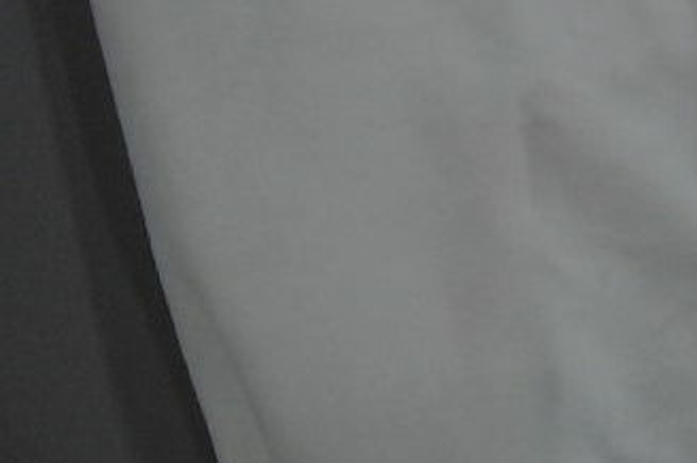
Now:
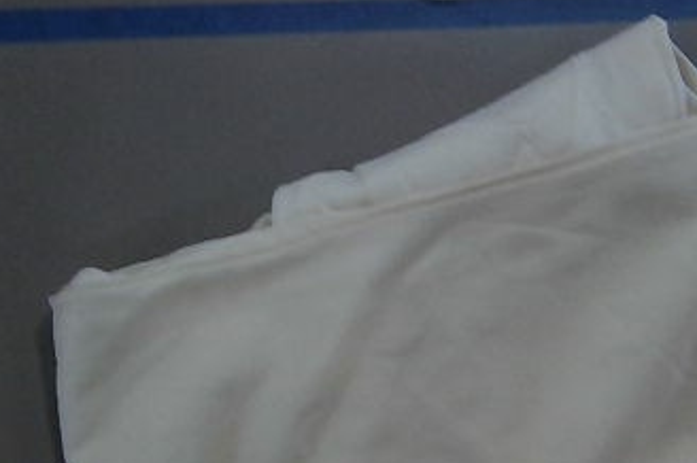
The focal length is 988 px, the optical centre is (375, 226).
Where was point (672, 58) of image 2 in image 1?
out of view
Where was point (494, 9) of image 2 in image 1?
out of view
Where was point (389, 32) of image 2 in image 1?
out of view
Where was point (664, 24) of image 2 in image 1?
out of view
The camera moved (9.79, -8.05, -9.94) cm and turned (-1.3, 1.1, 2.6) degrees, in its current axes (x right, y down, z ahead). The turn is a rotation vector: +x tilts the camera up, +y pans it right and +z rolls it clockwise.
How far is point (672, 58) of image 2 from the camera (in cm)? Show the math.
Match in image 1: out of view, so can't triangulate
Depth by eye ≈ 31.5 cm
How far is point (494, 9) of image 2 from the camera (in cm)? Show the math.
Match in image 1: out of view, so can't triangulate
Depth by eye ≈ 32.2 cm
